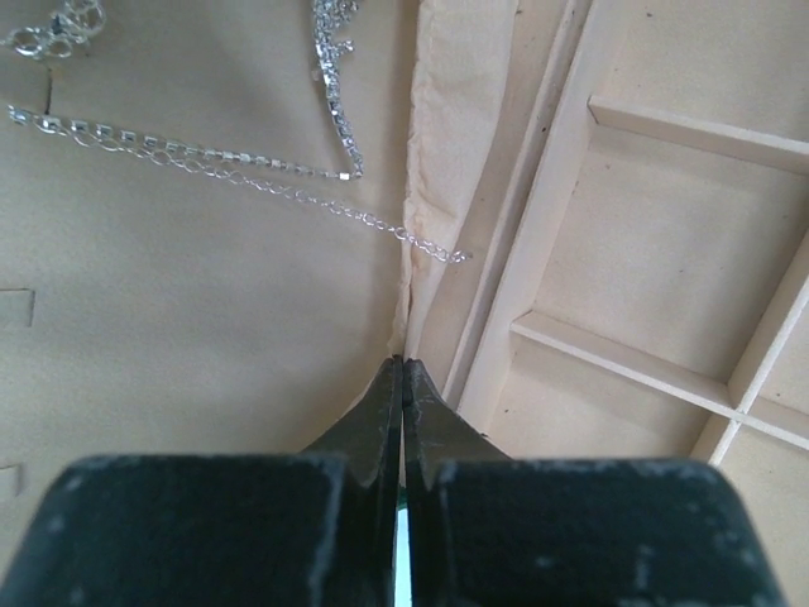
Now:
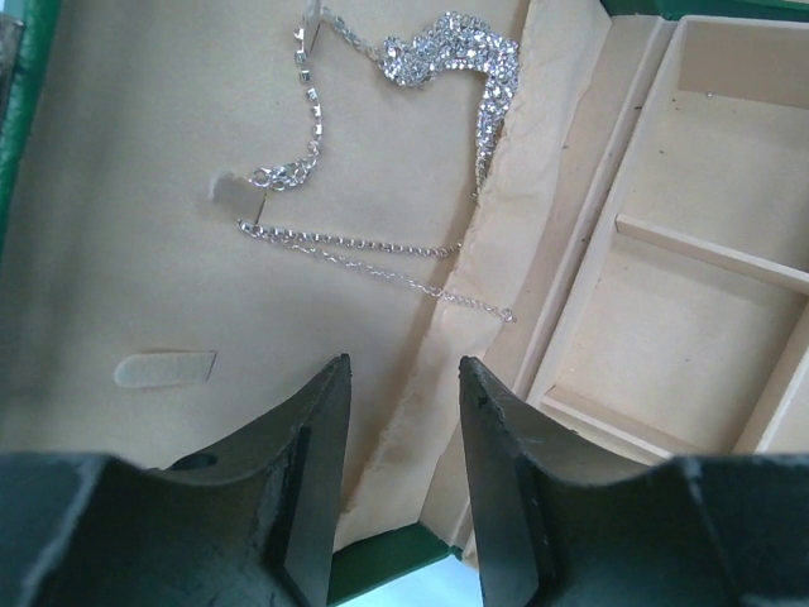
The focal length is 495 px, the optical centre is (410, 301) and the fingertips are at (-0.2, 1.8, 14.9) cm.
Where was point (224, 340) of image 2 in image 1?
[42, 277]
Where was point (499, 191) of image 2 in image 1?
[436, 80]
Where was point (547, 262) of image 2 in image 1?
[503, 162]
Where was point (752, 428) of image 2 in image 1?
[755, 346]
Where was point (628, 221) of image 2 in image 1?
[605, 105]
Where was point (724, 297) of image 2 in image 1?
[725, 192]
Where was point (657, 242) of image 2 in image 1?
[645, 130]
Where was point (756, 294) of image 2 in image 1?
[764, 183]
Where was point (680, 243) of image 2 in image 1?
[672, 127]
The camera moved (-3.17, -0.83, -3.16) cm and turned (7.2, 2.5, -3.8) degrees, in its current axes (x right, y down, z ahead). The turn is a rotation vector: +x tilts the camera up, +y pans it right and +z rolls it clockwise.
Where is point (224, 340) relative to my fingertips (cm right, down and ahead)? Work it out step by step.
Match in image 1: (42, 277)
Lens distortion: small
With the camera's turn undone = (42, 277) rotated by (-7.2, -2.5, 3.8) degrees = (8, 314)
Shift in x = 8 - 224 = -216 px
Pixels from centre = 8 - 410 = -402 px
Depth = (focal length × move right - pixels from centre × move ahead) / shift = (495 × (-3.17) - (-402) × (-3.16)) / (-216) = (-1569.15 - 1270.32) / (-216) = -2839.47 / (-216) = 13.1 cm
Right of the camera = (x - centre x) × depth / focal length = (224 - 410) × 13.1 / 495 = -4.9 cm
Down from the camera = (y - centre y) × depth / focal length = (340 - 301) × 13.1 / 495 = 1.0 cm
From the fingertips = (right, down, depth) - fingertips = (-4.9, 1.0, 13.1) - (-0.2, 1.8, 14.9) = (-4.7, -0.8, -1.8) cm
If I closed now, would that point be between the fingertips? no
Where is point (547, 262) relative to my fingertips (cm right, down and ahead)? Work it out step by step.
Match in image 1: (503, 162)
Lens distortion: small
With the camera's turn undone = (503, 162) rotated by (-7.2, -2.5, 3.8) degrees = (485, 233)
Shift in x = 485 - 547 = -62 px
Pixels from centre = 485 - 410 = 75 px
Depth = (focal length × move right - pixels from centre × move ahead) / shift = (495 × (-3.17) - 75 × (-3.16)) / (-62) = (-1569.15 - (-237)) / (-62) = -1332.15 / (-62) = 21.5 cm
Right of the camera = (x - centre x) × depth / focal length = (547 - 410) × 21.5 / 495 = 6.0 cm
Down from the camera = (y - centre y) × depth / focal length = (262 - 301) × 21.5 / 495 = -1.7 cm
From the fingertips = (right, down, depth) - fingertips = (6.0, -1.7, 21.5) - (-0.2, 1.8, 14.9) = (6.2, -3.5, 6.6) cm
If I closed now, would that point be between the fingertips? no
